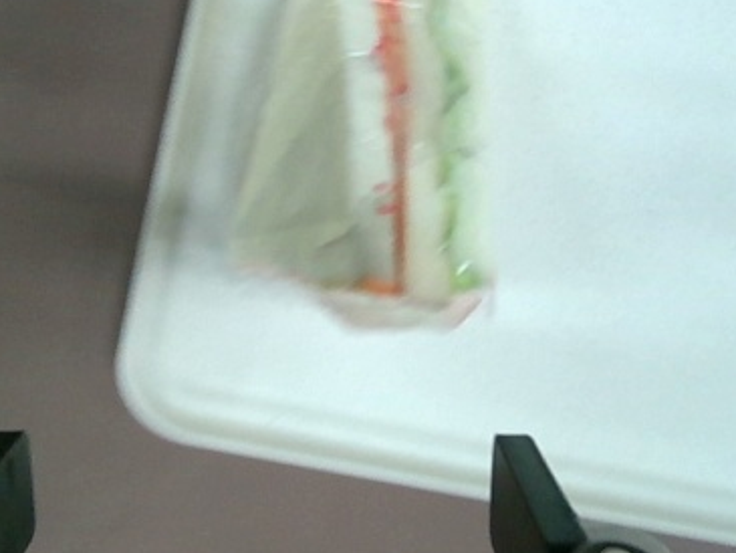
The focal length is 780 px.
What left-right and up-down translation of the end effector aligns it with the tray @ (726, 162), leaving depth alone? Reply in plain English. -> Jog 0.169 meters to the right and 0.041 meters up.
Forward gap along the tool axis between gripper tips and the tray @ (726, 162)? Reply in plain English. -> 0.147 meters.
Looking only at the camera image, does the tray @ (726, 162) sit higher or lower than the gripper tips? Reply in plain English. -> The tray @ (726, 162) is higher in the camera image.
